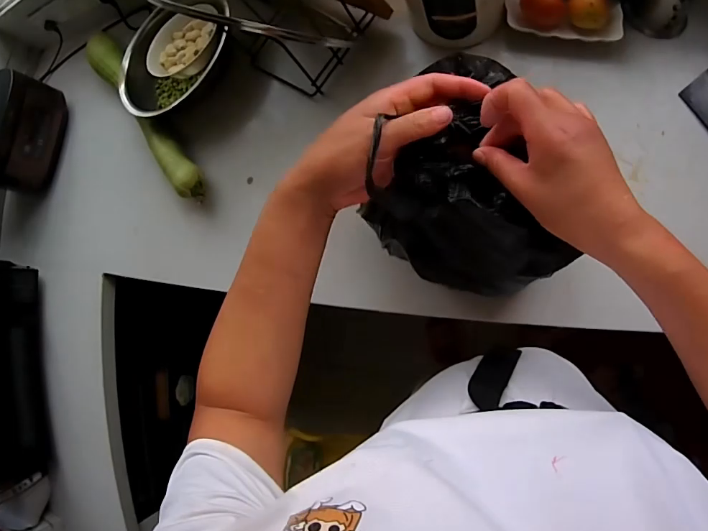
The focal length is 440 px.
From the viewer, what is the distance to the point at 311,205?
32.8 cm

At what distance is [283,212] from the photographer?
1.073 ft

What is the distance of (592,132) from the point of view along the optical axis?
251mm

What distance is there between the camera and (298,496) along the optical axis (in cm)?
25.9

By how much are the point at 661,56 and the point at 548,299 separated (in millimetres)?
428

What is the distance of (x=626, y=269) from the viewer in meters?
0.237

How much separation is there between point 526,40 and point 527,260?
1.458 feet

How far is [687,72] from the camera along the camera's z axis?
0.482m

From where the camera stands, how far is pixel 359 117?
29.7 centimetres

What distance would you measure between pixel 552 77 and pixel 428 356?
93.0cm

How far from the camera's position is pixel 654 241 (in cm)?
22.7

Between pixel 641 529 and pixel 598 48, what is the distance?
64.7 centimetres

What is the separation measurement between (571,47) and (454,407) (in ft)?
1.794

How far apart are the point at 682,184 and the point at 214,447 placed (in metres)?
0.645

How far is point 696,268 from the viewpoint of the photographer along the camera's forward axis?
22.6 centimetres

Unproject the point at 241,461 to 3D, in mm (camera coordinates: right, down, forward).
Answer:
(-86, 136, 287)

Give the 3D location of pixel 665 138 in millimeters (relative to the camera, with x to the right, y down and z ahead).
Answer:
(431, -186, 493)

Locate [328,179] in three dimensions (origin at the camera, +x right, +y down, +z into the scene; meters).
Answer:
(-0.019, -0.061, 0.314)
